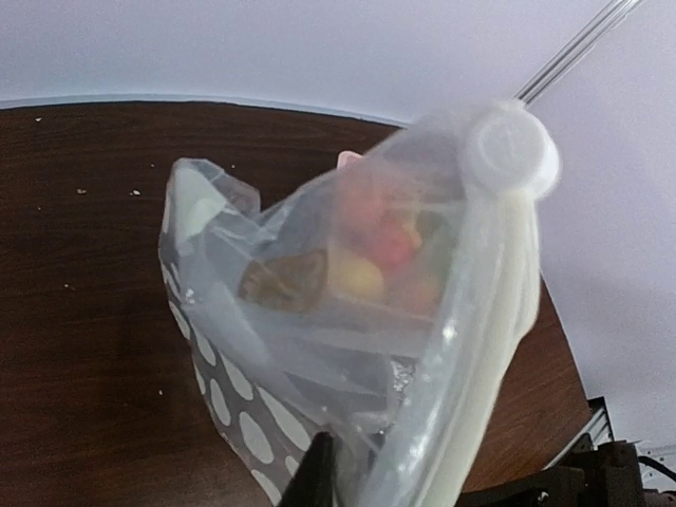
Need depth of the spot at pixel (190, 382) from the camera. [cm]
Around 31.9 cm.
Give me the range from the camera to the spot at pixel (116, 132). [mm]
Around 395 mm.
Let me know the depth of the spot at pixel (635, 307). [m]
Around 0.555 m.
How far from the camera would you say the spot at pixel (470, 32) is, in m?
Around 0.523 m.
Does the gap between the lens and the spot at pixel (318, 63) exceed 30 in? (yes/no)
No.
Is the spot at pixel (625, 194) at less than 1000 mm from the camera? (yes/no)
Yes.
